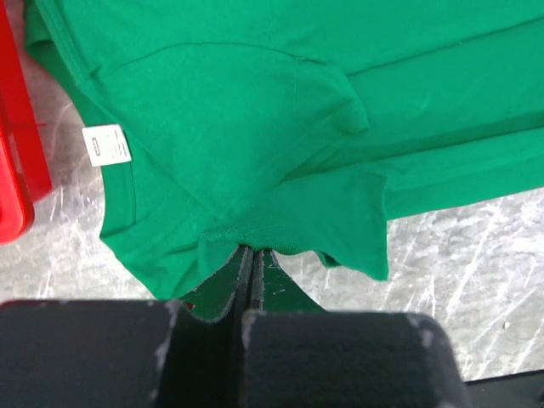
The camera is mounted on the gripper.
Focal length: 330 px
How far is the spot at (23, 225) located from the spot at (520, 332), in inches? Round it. About 20in, straight-line.
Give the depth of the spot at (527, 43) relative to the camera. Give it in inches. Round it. 12in from the camera.
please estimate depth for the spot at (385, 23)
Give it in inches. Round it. About 11in from the camera.
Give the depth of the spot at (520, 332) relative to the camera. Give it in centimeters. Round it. Around 39cm.
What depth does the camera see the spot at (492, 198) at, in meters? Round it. Around 0.34m.
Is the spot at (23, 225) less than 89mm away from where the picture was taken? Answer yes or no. no
